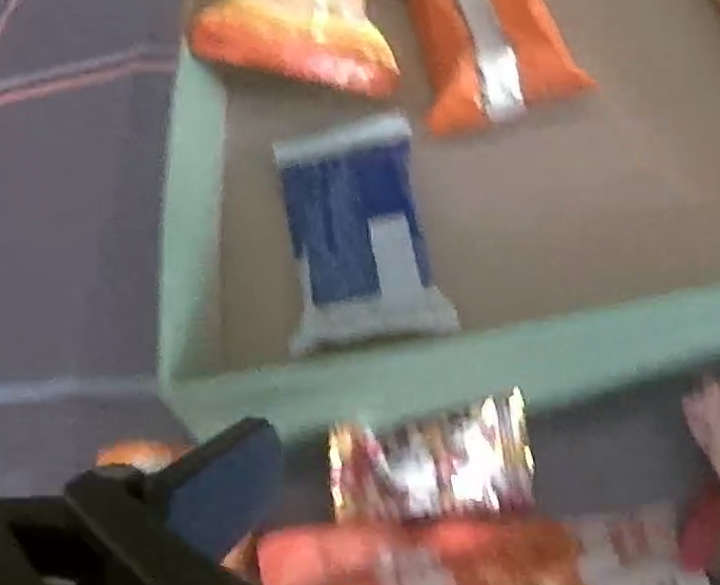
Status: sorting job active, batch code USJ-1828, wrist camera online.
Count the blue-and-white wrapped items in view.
Just one

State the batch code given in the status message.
The batch code is USJ-1828.

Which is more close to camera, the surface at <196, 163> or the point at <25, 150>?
The surface at <196, 163>

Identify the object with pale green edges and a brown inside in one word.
Tray

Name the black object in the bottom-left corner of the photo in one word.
Gripper

